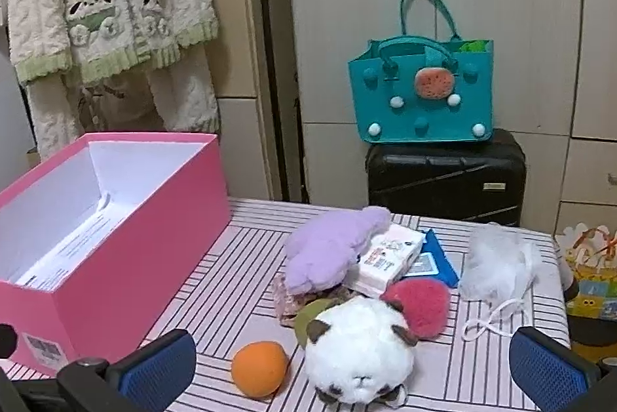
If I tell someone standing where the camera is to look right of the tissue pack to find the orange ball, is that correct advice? No
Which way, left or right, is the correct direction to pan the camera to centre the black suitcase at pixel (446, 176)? Right
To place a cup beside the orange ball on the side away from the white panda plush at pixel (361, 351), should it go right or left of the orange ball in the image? Left
